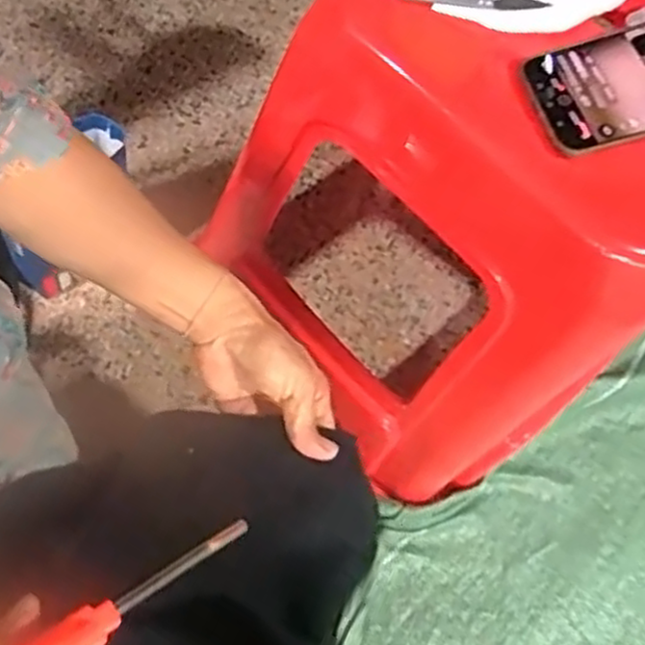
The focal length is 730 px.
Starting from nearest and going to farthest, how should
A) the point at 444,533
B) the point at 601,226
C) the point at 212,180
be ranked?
the point at 601,226 → the point at 444,533 → the point at 212,180

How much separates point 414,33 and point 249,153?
0.750 ft

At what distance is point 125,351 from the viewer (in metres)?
0.862

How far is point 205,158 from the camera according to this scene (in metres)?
0.967

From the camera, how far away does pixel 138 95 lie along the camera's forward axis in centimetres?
98.2

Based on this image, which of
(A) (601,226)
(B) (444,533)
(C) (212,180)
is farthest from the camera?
(C) (212,180)

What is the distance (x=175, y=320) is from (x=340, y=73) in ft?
0.694

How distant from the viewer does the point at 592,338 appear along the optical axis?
54.0cm

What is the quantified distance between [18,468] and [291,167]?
12.73 inches

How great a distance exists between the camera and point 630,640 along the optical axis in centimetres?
85.8

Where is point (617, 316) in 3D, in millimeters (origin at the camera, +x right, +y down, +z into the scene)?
(183, -8, 512)

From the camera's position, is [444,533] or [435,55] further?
[444,533]

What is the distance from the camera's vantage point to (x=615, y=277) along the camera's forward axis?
0.477 m

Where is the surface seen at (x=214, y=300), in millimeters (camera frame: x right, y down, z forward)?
(-73, -15, 480)

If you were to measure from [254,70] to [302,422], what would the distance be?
2.261 feet

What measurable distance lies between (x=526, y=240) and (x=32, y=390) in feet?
1.137

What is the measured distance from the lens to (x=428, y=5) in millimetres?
487

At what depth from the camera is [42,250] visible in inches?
17.20

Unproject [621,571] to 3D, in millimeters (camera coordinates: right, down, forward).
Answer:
(305, 256, 883)

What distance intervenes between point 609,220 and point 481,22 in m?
0.154

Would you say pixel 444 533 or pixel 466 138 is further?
pixel 444 533

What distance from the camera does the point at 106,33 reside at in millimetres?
997
